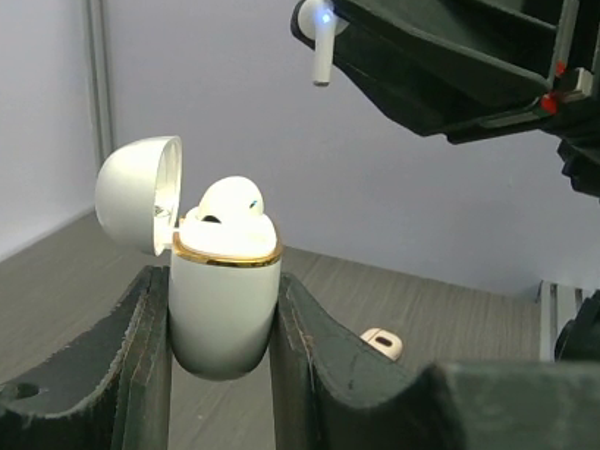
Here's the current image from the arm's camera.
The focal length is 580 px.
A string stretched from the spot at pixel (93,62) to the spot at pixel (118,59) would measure 0.04 m.
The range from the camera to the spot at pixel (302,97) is 0.83 m.
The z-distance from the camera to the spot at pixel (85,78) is 0.93 m.
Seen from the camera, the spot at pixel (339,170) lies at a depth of 0.85 m.
